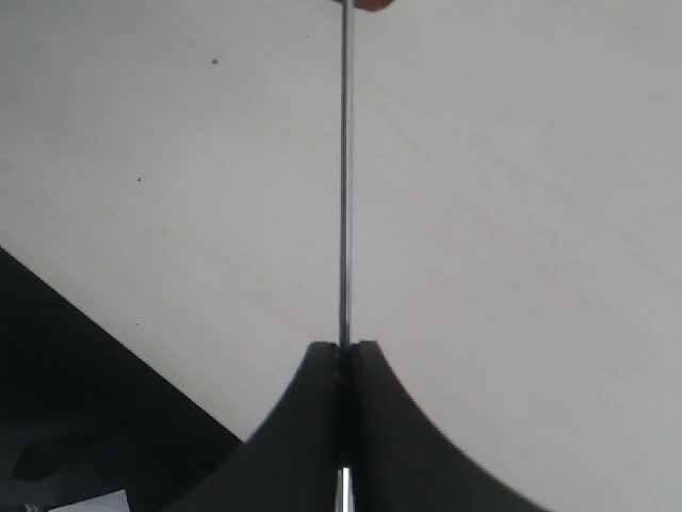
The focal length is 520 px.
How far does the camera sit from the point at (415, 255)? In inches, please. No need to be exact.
Around 10 in.
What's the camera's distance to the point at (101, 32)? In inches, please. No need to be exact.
It's about 11 in away.
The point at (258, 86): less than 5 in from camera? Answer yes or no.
No.
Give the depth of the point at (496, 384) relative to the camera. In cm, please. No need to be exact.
Roughly 26 cm from the viewpoint.
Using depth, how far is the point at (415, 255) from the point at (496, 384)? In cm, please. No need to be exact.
It comes to 8 cm.
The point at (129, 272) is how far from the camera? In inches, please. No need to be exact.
I'd estimate 12 in.
